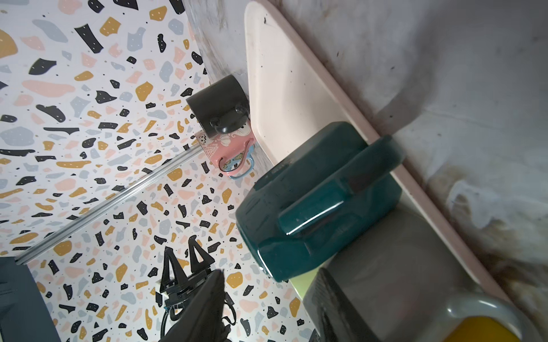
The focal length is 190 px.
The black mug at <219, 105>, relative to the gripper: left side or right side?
Left
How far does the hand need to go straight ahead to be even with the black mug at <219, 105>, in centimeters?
Approximately 29.8 cm
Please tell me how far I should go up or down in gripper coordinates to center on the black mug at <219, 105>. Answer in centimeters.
2.9 cm up
